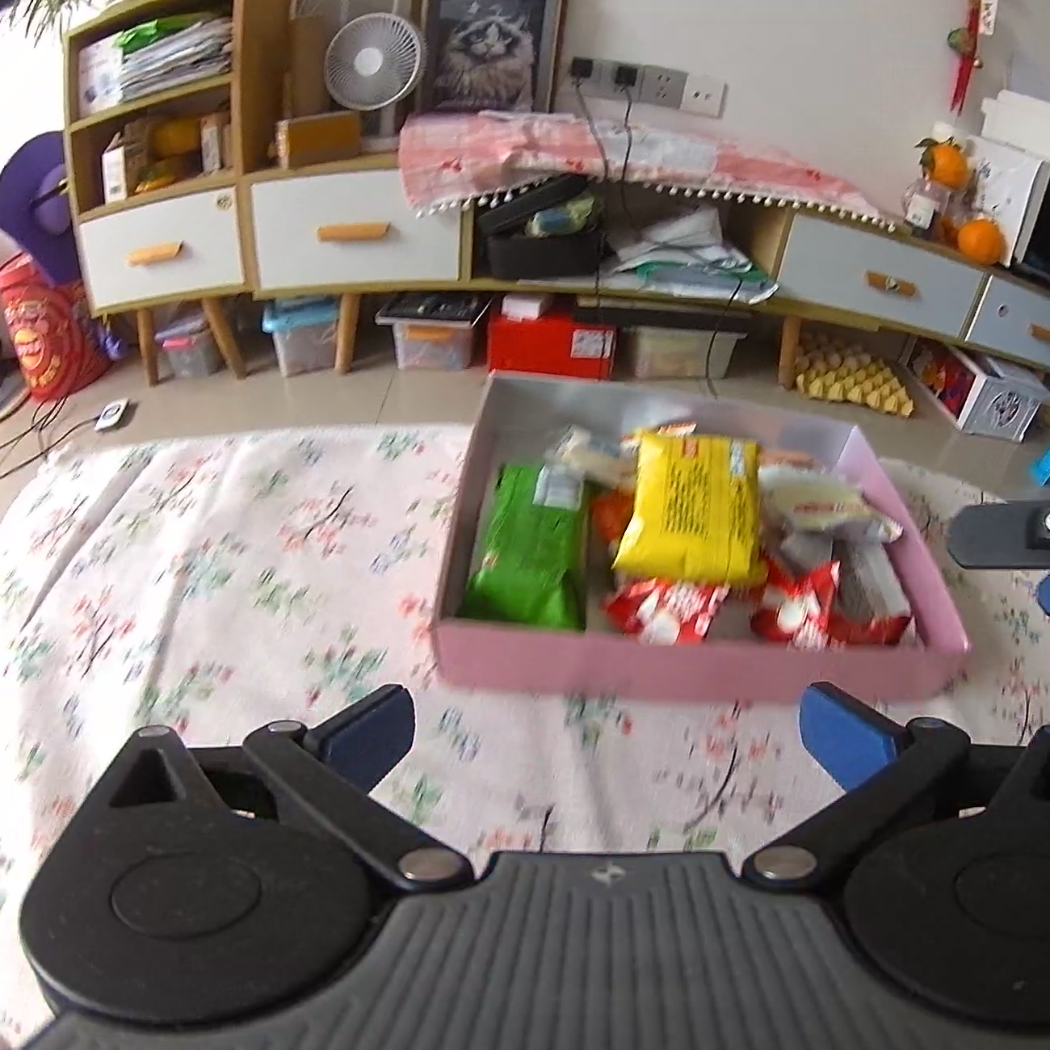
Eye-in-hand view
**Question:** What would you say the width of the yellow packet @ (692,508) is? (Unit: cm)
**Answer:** 5.4 cm

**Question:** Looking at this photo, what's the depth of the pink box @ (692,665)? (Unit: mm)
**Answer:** 243 mm

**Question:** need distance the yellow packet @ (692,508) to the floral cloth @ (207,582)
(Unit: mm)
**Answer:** 249 mm

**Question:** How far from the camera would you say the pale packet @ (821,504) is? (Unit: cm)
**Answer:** 31.3 cm

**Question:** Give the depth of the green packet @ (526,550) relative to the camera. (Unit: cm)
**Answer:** 25.4 cm

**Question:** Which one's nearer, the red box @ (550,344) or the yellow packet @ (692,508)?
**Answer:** the yellow packet

